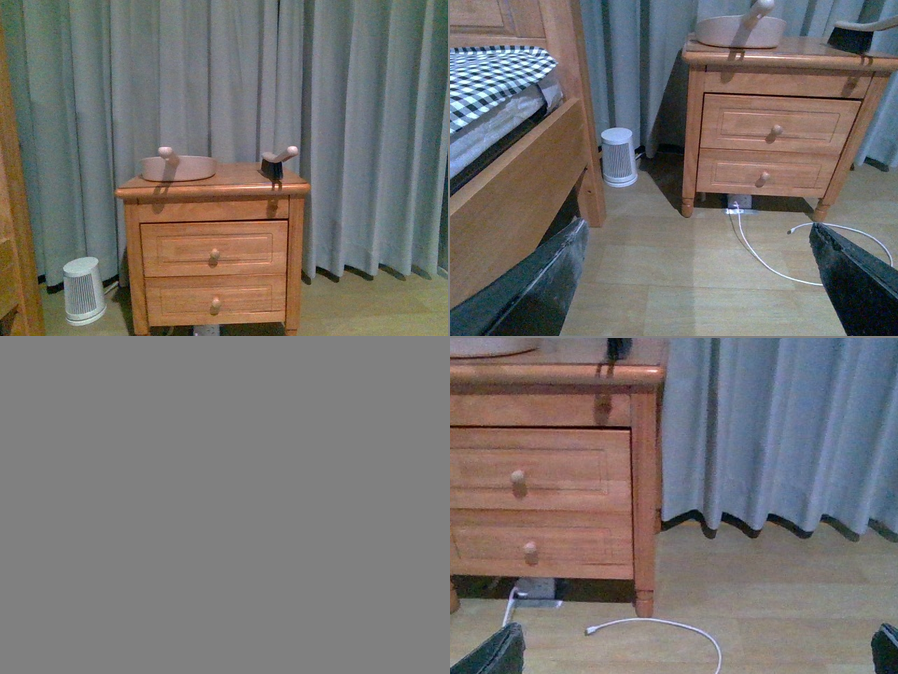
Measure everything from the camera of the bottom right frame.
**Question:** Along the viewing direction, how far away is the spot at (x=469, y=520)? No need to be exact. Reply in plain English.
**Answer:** Relative to the camera, the spot at (x=469, y=520) sits at a depth of 77 cm.

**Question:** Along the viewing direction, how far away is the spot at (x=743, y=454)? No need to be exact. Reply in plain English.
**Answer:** Relative to the camera, the spot at (x=743, y=454) sits at a depth of 105 cm.

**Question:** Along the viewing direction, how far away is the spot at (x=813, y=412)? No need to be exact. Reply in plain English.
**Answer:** Relative to the camera, the spot at (x=813, y=412) sits at a depth of 99 cm.

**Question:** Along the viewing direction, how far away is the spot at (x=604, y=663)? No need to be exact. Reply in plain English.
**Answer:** Relative to the camera, the spot at (x=604, y=663) sits at a depth of 78 cm.

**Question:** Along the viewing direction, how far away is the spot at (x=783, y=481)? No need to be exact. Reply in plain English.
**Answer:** Relative to the camera, the spot at (x=783, y=481) sits at a depth of 109 cm.

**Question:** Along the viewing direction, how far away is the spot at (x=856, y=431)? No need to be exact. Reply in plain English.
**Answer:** Relative to the camera, the spot at (x=856, y=431) sits at a depth of 100 cm.

